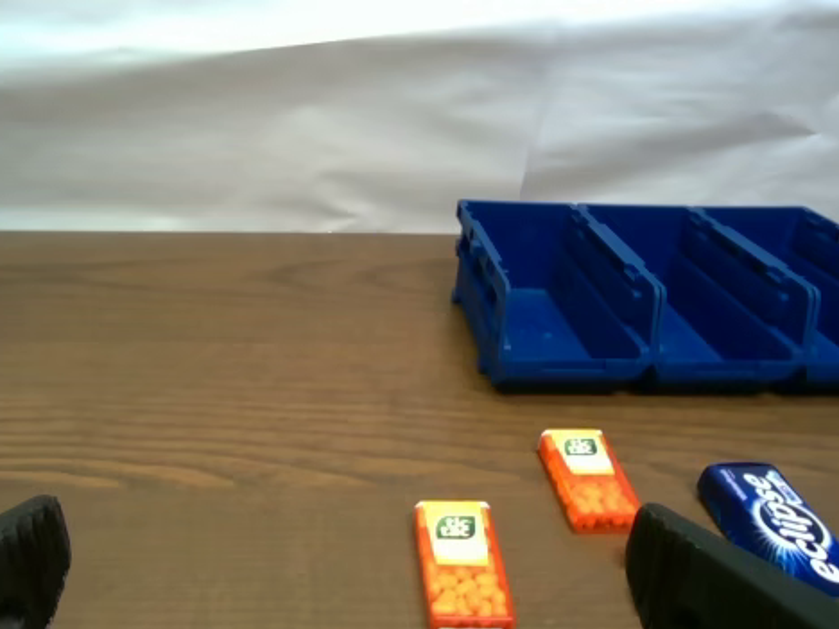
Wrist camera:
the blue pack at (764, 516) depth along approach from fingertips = 151 millimetres.
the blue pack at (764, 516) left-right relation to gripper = Right.
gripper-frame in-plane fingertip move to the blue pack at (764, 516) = Right by 199 millimetres / down by 135 millimetres.
